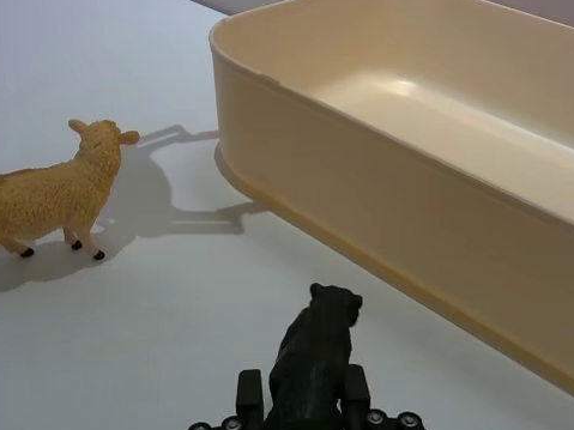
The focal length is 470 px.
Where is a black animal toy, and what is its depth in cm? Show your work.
Location: (312, 371)
Endpoints: (270, 379), (342, 390)
Size in pixels = sqrt((342 - 270)^2 + (390 - 379)^2) = 73 px
Real size: about 2.5 cm
Distance = focal length * real size / size in pixels = 470 * 2.5 / 73 = 16.1 cm
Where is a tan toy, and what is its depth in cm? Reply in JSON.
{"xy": [22, 206], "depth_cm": 20.1}
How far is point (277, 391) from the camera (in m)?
0.159
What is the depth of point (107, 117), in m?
0.347
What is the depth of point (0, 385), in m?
0.192
